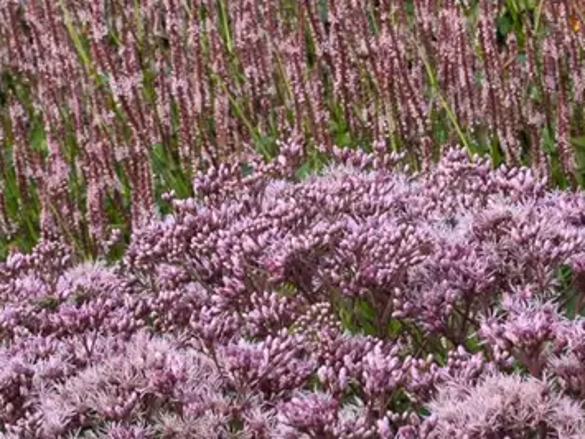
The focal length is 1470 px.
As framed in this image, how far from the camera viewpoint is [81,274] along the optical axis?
2.80 meters

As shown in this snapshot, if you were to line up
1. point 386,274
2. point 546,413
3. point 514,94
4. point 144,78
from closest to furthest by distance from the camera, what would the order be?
1. point 546,413
2. point 386,274
3. point 514,94
4. point 144,78

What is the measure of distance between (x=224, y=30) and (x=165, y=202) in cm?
92

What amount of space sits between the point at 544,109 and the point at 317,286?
2238 mm

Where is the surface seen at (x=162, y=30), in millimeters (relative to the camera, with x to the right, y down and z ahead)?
(-479, -699, 5516)

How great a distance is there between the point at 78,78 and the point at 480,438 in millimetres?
3577

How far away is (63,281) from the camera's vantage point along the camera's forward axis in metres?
2.74

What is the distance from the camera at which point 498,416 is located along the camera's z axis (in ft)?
5.85

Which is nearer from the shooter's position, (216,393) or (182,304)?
(216,393)

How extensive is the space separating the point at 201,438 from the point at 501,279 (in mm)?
589

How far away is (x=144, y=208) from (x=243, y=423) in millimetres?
2211

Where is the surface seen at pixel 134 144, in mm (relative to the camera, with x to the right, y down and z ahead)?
(-502, -240, 4772)

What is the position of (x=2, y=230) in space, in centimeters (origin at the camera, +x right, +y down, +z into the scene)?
(-98, 4, 511)

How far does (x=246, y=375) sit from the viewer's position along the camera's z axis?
6.86 ft

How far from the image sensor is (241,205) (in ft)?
9.24

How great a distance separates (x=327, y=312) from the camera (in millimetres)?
2391

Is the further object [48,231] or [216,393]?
[48,231]

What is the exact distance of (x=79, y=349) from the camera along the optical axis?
2.32m

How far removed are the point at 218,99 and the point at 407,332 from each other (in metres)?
2.15

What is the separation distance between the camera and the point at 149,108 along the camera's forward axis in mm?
5572

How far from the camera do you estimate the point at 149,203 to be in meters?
4.27

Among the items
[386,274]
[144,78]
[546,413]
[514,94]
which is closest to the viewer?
[546,413]

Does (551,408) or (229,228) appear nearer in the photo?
(551,408)
